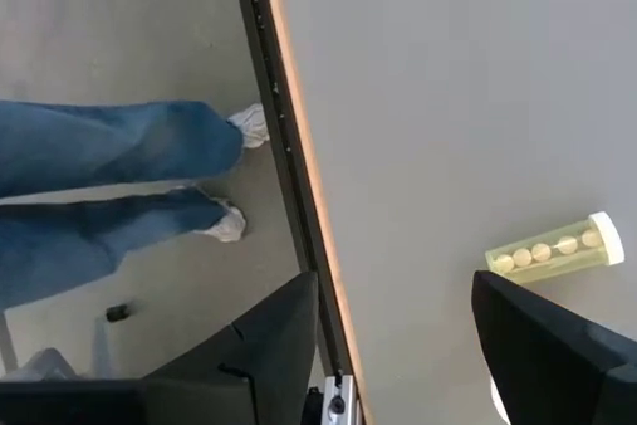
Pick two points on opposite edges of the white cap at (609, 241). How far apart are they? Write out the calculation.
Physical size ≈ 2.6 cm
Edges: (598, 213), (618, 263)
Size in pixels = sqrt((618 - 598)^2 + (263 - 213)^2) = 54 px
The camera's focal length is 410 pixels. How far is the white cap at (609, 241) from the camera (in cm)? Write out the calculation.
Depth = focal length * physical size / size in pixels = 410 * 2.6 / 54 = 19.7 cm
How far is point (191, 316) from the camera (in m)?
1.281
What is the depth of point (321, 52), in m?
0.248
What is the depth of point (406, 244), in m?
0.246
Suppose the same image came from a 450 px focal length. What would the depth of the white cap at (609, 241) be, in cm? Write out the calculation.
Depth = focal length * physical size / size in pixels = 450 * 2.6 / 54 = 21.7 cm
